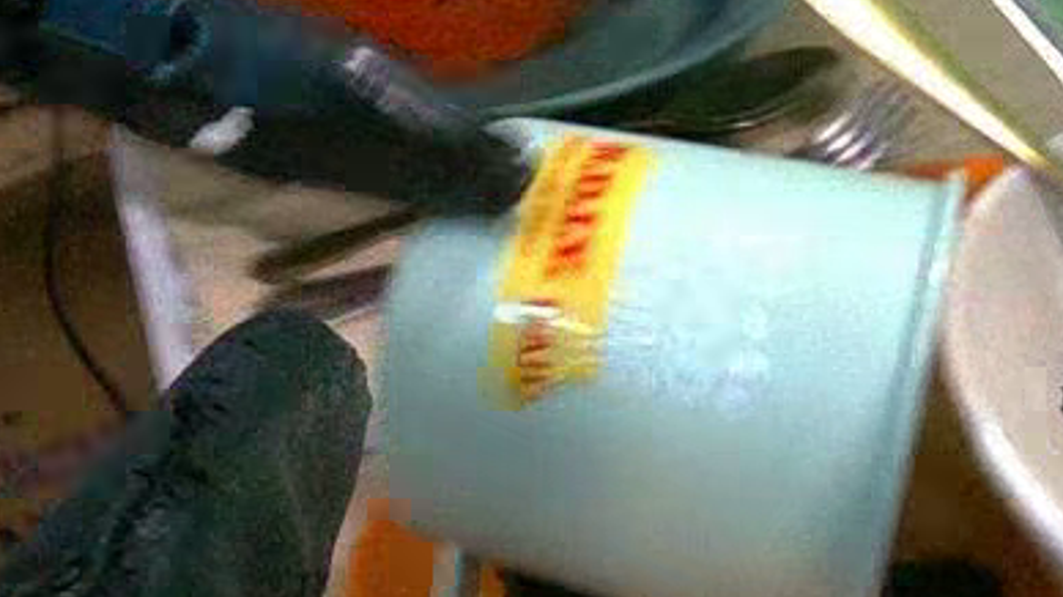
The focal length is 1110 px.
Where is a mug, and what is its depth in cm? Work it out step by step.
Pixel: (656, 373)
Opposite edges: (387, 453), (891, 526)
Span in the image = √((891 - 387)² + (526 - 453)²) = 509 px
Actual span ≈ 7.2 cm
Depth = focal length × actual span / span in the image = 1110 × 7.2 / 509 = 15.7 cm
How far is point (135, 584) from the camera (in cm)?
6.3
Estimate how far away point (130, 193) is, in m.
0.309
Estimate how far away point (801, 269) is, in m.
0.156
